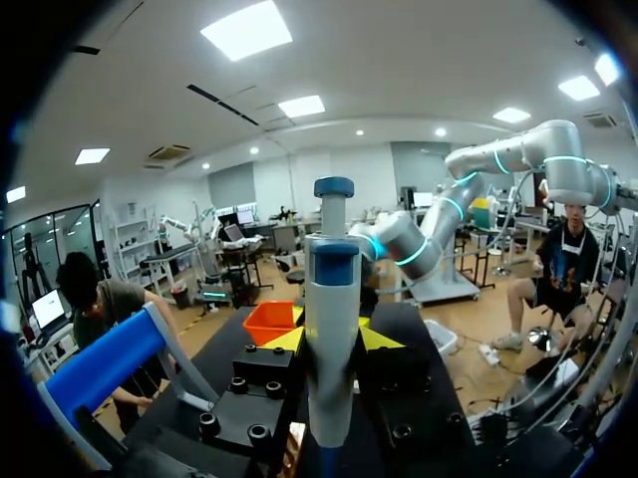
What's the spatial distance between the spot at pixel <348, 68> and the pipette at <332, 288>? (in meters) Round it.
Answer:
Around 2.60 m, point to point.
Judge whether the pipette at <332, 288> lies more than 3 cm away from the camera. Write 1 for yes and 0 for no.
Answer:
1
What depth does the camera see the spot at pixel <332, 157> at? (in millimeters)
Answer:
Depth: 4880 mm.
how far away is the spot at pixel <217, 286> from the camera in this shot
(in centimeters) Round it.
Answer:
The spot at pixel <217, 286> sits about 239 cm away.
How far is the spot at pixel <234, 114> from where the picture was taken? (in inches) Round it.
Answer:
94 in from the camera.
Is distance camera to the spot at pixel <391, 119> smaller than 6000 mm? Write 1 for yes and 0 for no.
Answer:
1
